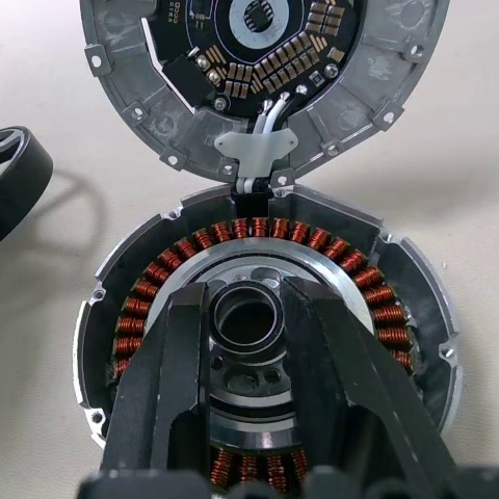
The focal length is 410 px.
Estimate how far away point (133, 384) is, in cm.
6.7
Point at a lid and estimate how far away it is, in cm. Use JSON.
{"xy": [188, 70], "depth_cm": 11.2}
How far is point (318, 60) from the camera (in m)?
0.109
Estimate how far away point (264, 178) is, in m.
0.125
